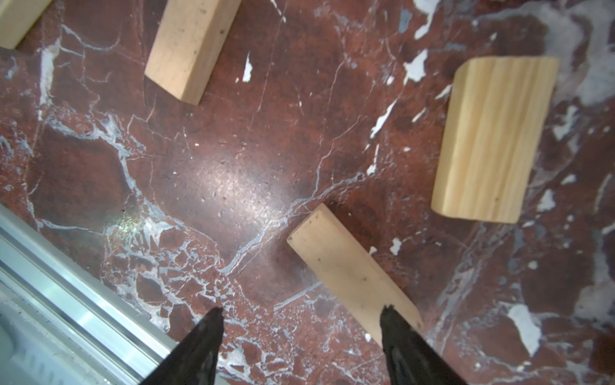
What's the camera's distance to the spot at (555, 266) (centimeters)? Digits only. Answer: 10.3
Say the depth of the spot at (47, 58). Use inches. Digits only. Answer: 5.6
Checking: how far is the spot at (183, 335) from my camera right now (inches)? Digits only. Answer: 6.3
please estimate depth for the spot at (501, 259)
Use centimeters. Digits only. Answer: 10.7
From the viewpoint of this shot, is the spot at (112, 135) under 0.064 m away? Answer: no
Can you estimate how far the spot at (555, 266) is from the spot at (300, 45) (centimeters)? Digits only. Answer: 15.8
